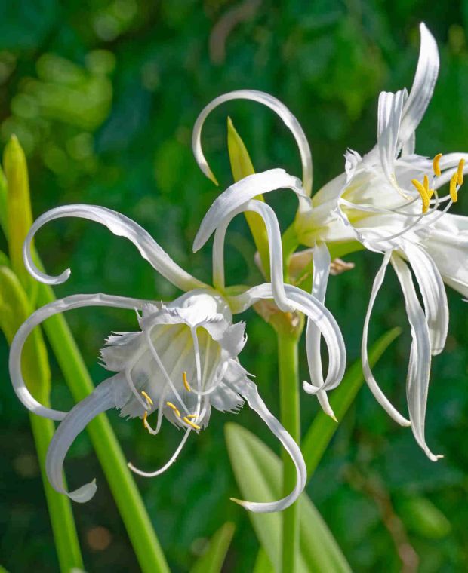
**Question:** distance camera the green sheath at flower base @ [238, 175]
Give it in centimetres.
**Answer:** 45.7

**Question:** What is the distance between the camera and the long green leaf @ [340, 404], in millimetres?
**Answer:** 523

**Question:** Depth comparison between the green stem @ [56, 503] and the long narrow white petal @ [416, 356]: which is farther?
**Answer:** green stem

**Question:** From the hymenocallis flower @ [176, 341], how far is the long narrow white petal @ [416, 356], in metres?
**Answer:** 0.085

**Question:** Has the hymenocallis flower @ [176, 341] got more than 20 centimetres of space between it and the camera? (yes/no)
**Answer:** Yes.

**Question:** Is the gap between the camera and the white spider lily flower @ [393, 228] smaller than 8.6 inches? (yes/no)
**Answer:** No.

